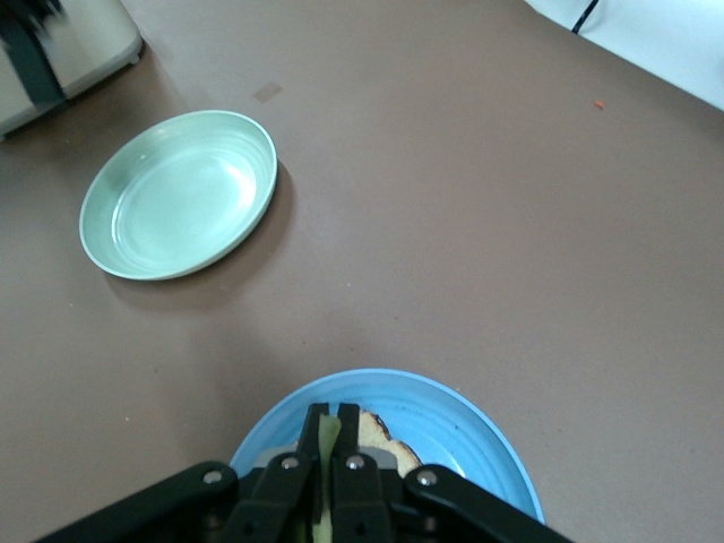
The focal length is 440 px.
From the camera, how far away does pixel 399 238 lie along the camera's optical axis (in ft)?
1.206

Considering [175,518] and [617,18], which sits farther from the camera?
[617,18]

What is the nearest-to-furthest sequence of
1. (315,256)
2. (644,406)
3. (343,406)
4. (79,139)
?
(343,406)
(644,406)
(315,256)
(79,139)

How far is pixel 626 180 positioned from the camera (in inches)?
14.05

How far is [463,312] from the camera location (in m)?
0.328

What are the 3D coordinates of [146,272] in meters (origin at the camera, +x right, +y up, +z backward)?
(-0.192, 0.001, -0.383)

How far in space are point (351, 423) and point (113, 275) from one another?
34.9cm

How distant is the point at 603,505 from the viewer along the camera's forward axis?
0.256m

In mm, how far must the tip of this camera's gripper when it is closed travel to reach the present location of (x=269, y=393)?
172

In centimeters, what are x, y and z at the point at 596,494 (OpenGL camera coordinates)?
(13.9, -13.3, -25.9)

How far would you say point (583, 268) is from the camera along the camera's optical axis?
32.7cm

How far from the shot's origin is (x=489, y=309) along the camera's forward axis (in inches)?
12.80

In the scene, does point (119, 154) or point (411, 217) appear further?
point (119, 154)

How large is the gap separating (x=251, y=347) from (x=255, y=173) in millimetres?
168

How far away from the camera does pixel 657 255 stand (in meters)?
0.322

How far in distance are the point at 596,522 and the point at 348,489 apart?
22.3 cm

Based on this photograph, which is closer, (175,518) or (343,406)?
(175,518)

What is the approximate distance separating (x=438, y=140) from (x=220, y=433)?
1.025 feet

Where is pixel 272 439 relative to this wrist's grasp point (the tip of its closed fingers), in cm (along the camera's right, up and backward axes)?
(-5.0, -5.0, -12.4)

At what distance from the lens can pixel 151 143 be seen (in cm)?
45.4

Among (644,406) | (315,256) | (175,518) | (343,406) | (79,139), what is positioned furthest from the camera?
(79,139)

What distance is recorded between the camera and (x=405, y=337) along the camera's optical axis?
0.326 meters

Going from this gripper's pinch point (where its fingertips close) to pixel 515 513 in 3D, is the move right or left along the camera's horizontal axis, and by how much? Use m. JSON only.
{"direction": "right", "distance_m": 0.044}

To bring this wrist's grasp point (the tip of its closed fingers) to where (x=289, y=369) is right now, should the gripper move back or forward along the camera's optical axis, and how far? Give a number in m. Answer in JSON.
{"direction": "forward", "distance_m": 0.165}

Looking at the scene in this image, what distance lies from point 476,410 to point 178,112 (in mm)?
454

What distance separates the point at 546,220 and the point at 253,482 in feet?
1.018

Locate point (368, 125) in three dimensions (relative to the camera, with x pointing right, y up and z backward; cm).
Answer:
(0.3, 14.9, -43.7)
